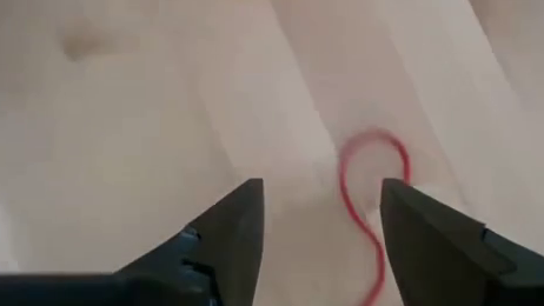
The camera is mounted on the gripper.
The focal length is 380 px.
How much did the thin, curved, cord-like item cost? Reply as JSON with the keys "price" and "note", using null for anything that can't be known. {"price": null, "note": "The photo doesn't show what it cost, so I can't tell."}
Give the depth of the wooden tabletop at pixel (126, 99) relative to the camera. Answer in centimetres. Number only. 17.6
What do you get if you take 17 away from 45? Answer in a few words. It's 28.
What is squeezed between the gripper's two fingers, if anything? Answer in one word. Nothing
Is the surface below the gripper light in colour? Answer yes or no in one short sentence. Yes, the surface is a light, pale colour.
